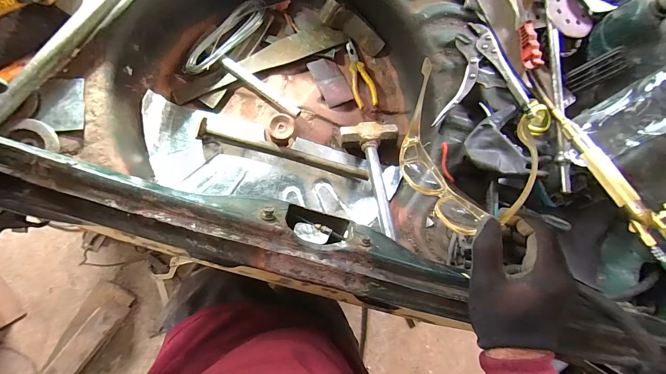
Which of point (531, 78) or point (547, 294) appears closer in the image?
point (547, 294)

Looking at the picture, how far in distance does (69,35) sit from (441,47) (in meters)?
0.658

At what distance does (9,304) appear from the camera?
4.007 ft

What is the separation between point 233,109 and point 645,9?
0.795 metres

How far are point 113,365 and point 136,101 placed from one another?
1.198m

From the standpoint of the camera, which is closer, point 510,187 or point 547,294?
point 547,294

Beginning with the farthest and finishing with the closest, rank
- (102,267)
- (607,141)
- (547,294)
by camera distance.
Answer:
(102,267) → (607,141) → (547,294)

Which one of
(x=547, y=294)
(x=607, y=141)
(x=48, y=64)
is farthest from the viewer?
(x=607, y=141)

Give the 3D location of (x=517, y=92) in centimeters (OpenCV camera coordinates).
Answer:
(34.7, -17.8, 56.8)

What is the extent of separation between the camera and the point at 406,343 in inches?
55.64

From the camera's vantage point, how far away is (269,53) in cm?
68.7

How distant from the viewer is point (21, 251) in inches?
47.19

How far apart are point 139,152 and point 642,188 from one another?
99.4cm

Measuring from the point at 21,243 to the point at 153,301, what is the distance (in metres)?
0.548

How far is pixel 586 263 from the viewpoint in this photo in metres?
0.616

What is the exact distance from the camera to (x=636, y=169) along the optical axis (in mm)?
596

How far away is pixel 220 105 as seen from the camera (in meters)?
0.680

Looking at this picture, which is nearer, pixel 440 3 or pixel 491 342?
pixel 491 342

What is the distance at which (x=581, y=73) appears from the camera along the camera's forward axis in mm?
615

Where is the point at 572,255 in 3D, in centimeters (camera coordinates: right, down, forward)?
(47.4, 13.6, 59.9)

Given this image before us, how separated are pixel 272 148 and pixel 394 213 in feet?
0.936

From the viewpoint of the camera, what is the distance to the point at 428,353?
4.818ft

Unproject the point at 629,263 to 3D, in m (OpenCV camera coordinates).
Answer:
(0.564, 0.145, 0.575)
